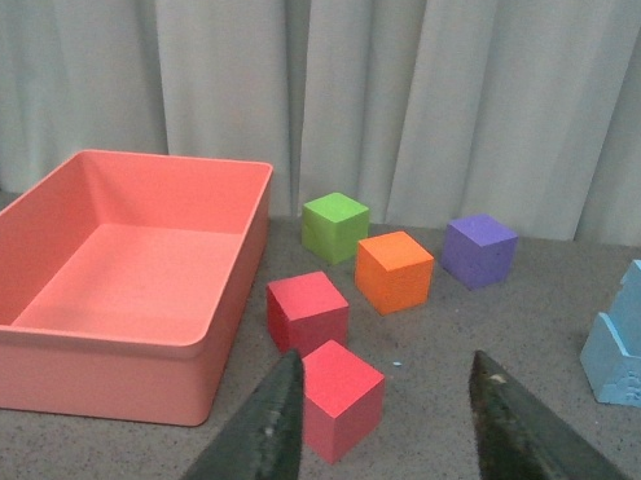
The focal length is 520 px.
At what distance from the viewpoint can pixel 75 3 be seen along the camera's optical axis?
24.20 inches

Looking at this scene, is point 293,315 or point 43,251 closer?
point 293,315

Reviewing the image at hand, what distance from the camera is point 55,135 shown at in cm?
73.6

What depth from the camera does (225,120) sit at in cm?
67.8

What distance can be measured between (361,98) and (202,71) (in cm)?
19.8

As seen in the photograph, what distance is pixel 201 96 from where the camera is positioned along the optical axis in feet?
2.184

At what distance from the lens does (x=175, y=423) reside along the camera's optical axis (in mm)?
410

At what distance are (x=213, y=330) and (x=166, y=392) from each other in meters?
0.059

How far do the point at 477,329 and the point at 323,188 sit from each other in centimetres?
28.5

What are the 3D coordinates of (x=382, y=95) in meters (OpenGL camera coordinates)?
(0.078, 0.180, -0.654)

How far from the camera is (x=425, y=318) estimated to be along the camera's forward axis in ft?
1.809

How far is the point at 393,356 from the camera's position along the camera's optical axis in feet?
1.632

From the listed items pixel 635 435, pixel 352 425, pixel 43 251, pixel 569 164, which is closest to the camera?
pixel 352 425

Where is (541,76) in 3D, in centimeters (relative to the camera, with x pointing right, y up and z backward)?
(25.7, 18.9, -60.3)

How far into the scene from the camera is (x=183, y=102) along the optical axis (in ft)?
2.207

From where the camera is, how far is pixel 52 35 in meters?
0.669

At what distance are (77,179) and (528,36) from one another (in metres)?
0.551

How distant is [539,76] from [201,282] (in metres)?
0.456

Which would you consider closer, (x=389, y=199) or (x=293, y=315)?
(x=293, y=315)

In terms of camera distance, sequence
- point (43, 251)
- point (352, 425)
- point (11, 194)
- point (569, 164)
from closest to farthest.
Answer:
point (352, 425) → point (43, 251) → point (569, 164) → point (11, 194)

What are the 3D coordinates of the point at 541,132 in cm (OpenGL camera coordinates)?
(27.1, 13.1, -63.2)

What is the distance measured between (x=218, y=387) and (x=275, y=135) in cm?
35.7
